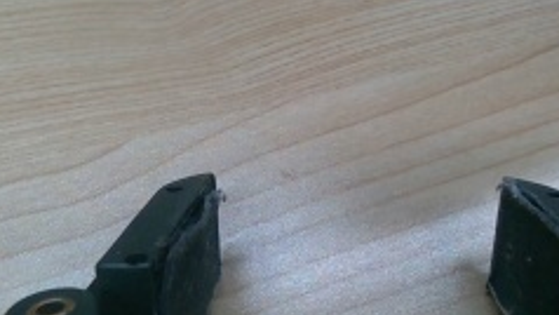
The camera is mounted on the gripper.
pixel x=285, y=229 distance from lens (centimeters):
11.3
pixel x=78, y=114 distance from lens (centimeters):
13.3
pixel x=106, y=189 distance from lens (centimeters):
12.1
pixel x=191, y=121 distance from lens (centimeters):
13.1
pixel x=280, y=269 distance from lens (centimeters):
10.8
pixel x=555, y=172 distance from lens (centimeters):
11.7
spatial distance pixel x=555, y=172 to pixel x=384, y=231 (centimeters):
4.5
camera-to-pixel x=384, y=231 distance (centimeters):
11.1
